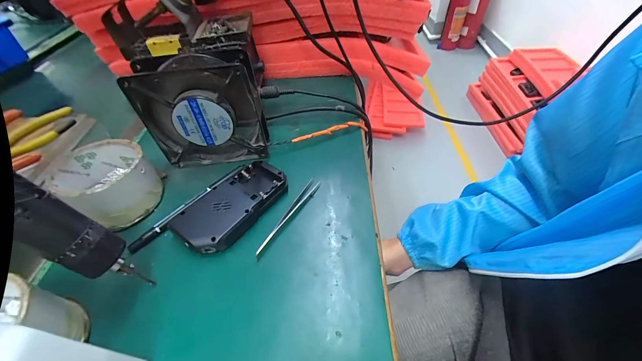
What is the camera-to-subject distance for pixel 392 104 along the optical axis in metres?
1.511

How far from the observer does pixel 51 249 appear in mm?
184

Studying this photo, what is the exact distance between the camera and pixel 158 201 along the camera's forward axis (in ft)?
0.985

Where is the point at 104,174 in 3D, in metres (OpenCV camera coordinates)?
(-0.247, -0.006, 0.312)

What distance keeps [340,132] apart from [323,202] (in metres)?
0.113

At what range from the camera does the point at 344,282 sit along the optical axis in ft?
0.763

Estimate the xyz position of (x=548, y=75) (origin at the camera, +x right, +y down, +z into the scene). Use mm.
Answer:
(1080, -498, 1304)

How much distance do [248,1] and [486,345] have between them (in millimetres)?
546

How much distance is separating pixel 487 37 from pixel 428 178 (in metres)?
1.364

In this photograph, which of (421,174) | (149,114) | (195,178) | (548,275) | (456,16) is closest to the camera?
(548,275)

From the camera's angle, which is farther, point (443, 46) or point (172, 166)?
point (443, 46)

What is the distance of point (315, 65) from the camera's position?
0.457 m

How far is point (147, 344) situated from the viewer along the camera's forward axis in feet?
0.683

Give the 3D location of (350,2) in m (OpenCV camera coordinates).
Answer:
(0.043, -0.256, 0.396)

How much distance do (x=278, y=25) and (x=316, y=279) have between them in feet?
1.253

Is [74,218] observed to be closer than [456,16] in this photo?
Yes

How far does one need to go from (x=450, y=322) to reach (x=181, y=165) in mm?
392

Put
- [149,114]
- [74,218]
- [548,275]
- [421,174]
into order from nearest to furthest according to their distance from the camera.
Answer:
[74,218], [548,275], [149,114], [421,174]

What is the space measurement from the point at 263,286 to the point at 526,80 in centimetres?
167.4

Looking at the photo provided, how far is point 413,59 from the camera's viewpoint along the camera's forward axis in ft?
1.543

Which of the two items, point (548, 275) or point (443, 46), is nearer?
point (548, 275)

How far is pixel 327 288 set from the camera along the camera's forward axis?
23.0cm

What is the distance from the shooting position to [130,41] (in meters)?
0.355
